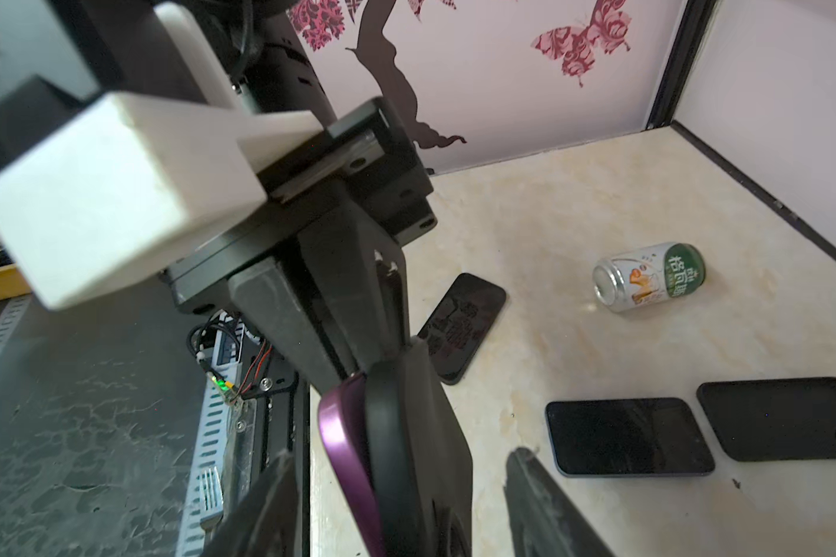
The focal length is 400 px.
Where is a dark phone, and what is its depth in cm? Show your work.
Pixel: (634, 436)
Endpoints: (550, 438), (702, 436)
Apparent size = √((702 − 550)² + (438 − 436)²) = 152 px
Actual size ≈ 14.6 cm
Depth = focal length × actual size / apparent size = 400 × 14.6 / 152 = 38.4 cm
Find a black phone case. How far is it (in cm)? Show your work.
Pixel: (783, 418)
Endpoints: (797, 378), (799, 458)
Apparent size = √((799 − 797)² + (458 − 378)²) = 80 px
Actual size ≈ 8.1 cm
Depth = focal length × actual size / apparent size = 400 × 8.1 / 80 = 40.5 cm
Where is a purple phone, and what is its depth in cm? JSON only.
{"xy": [343, 404], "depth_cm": 10.3}
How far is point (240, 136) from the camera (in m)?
0.083
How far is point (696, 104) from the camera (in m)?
0.738
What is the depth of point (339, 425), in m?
0.099
